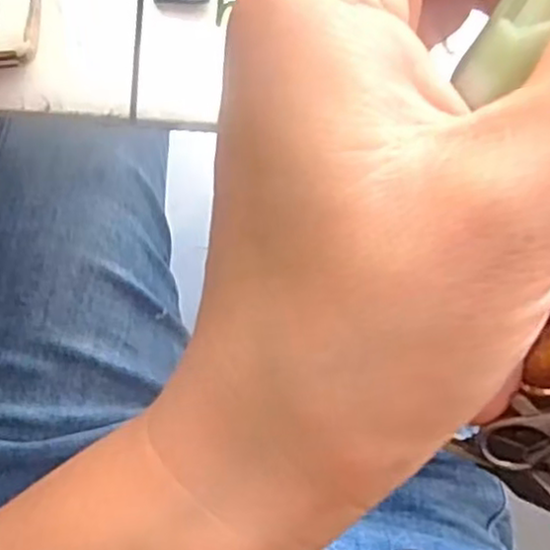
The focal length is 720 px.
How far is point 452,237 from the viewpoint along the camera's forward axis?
3.69 inches

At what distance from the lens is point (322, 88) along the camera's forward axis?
96 mm

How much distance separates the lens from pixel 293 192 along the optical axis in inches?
3.89

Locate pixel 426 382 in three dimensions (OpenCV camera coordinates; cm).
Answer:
(1.9, 1.4, 10.0)

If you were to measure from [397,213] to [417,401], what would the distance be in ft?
0.08

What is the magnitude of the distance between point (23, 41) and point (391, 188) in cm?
14.1

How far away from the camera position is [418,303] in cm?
9.7

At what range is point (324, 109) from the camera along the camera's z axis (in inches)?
3.79

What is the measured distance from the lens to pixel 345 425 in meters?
0.10

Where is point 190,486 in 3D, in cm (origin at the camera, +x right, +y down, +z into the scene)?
(-1.4, 3.4, 11.7)

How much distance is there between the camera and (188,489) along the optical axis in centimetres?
11.7

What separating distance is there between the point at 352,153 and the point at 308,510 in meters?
0.05

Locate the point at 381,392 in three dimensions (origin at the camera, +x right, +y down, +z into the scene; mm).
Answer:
(14, 15, 101)

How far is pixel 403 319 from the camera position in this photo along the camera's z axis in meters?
0.10

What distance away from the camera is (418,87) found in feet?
0.34
